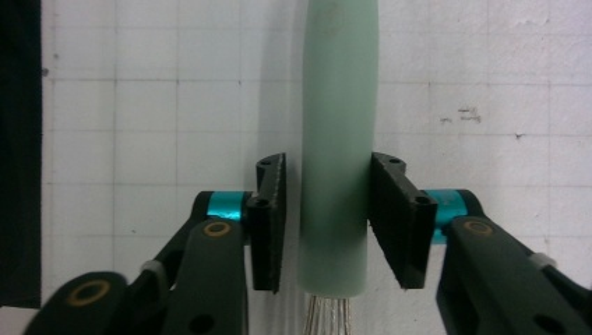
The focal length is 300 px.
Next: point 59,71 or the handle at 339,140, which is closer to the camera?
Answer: the handle at 339,140
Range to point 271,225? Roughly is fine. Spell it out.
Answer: seven centimetres
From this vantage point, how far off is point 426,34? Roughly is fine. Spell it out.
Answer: twelve centimetres
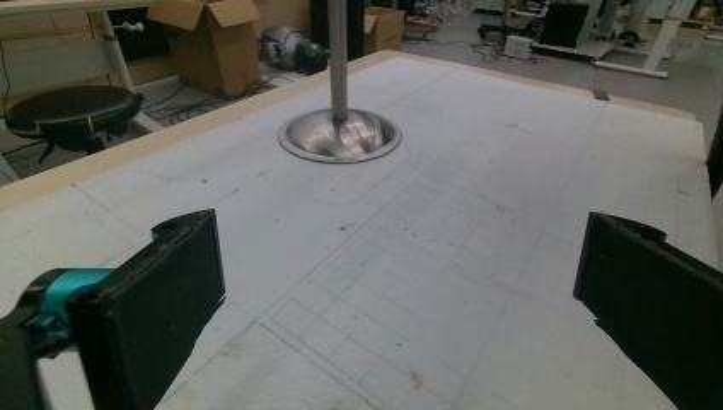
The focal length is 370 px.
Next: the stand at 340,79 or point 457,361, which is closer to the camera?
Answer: point 457,361
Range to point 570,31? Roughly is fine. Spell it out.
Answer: two hundred seventy-two centimetres
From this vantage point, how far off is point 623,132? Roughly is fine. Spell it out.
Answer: forty-nine centimetres
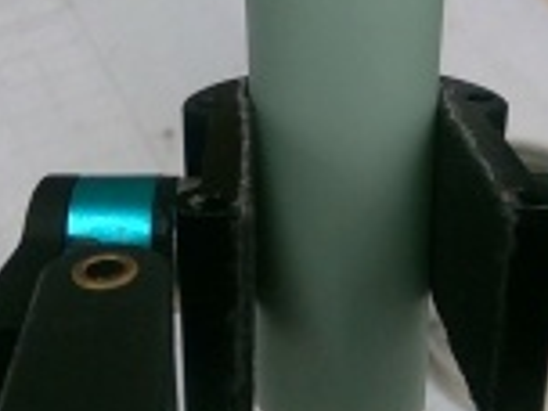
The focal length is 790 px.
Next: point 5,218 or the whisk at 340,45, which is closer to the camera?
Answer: the whisk at 340,45
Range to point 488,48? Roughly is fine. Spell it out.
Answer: forty-three centimetres
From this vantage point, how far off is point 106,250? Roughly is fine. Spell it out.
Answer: seven centimetres
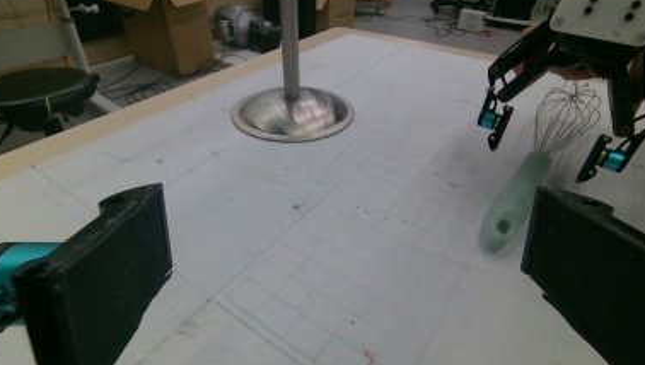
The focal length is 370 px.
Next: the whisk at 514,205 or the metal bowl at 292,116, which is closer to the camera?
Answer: the whisk
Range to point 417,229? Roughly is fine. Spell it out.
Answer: thirty centimetres
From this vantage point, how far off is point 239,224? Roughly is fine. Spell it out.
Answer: thirty centimetres
